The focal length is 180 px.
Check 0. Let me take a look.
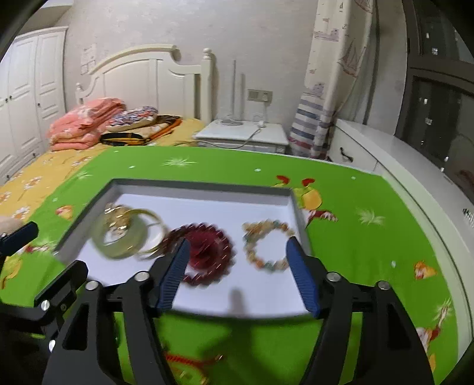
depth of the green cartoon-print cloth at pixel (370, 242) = 207mm
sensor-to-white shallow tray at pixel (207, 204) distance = 258mm
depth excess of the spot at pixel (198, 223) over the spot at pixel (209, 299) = 78mm
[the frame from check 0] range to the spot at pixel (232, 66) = 1054mm
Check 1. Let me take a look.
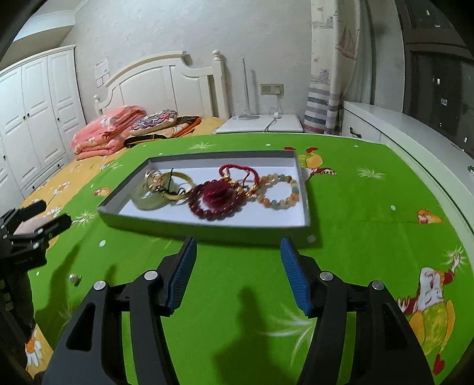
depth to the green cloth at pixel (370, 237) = 170mm
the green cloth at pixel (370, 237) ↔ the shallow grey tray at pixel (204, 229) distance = 190mm
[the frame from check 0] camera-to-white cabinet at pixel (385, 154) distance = 372mm
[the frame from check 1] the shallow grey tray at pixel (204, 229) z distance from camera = 181mm
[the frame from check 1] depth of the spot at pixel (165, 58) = 1098mm
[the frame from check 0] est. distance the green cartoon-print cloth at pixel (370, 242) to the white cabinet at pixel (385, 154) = 324mm
